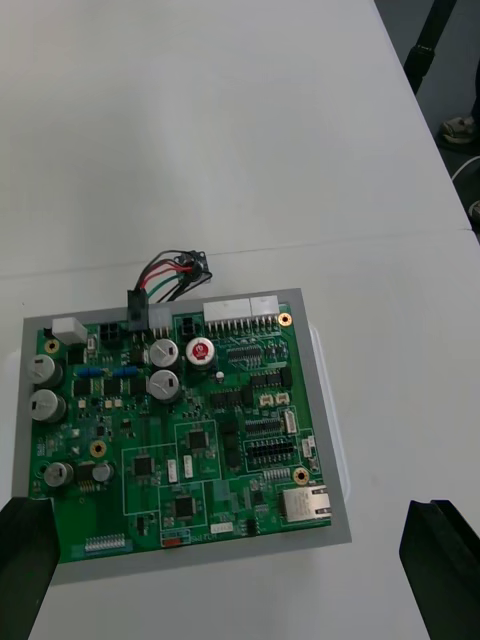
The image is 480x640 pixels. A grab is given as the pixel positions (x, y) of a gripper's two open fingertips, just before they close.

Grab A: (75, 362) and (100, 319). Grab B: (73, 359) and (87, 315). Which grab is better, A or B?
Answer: B

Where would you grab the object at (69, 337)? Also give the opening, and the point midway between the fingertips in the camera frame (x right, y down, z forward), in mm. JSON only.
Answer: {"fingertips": [[69, 362], [89, 312]], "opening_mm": 36, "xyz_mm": [-102, 11, 258]}

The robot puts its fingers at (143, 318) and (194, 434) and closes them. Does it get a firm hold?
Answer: Yes

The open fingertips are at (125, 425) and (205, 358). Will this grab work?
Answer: No

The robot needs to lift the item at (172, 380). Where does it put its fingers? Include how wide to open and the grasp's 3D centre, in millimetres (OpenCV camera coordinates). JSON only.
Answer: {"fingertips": [[146, 343], [189, 404]], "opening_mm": 50, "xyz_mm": [-43, 34, 253]}

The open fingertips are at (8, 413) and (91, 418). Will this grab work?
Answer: Yes

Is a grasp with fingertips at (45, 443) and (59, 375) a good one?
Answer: No

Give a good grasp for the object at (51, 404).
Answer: [[2, 404], [100, 407]]

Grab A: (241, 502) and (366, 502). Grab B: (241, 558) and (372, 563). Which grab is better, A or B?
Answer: A

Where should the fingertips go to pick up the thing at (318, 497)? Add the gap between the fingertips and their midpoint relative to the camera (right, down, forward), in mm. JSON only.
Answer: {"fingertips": [[297, 467], [310, 539]], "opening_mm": 39, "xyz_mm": [40, 105, 227]}

